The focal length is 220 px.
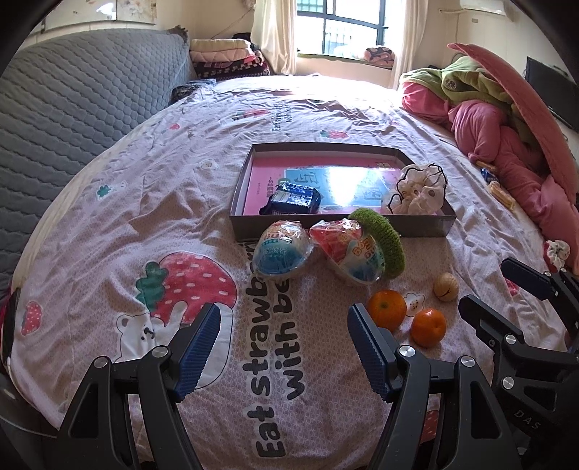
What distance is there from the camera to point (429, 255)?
0.24m

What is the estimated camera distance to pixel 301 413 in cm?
14.7

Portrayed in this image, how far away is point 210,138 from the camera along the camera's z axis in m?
0.47

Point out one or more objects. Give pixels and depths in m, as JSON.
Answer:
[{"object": "strawberry-print bedsheet", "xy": [108, 217], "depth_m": 0.284}, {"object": "white cloth pouch", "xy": [419, 191], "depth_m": 0.258}, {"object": "blue packet", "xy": [293, 198], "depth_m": 0.271}]

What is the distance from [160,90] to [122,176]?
2.961ft

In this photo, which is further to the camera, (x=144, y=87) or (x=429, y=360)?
(x=144, y=87)

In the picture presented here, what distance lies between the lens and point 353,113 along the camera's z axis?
62.3cm

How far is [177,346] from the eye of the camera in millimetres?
75

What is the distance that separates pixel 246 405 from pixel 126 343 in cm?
13.4

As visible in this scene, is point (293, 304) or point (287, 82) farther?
point (287, 82)

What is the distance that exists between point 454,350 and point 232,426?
22.0cm

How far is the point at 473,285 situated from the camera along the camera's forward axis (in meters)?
0.21

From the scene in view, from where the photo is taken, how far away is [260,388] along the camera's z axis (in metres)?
0.16

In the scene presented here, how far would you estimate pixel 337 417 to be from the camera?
0.463 feet

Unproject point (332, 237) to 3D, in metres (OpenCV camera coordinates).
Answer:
(0.041, -0.010, 0.198)

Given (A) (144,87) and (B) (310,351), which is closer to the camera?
(B) (310,351)

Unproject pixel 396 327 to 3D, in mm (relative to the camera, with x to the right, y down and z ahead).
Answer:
(104, 75, 183)

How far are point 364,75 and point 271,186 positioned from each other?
2.98 meters
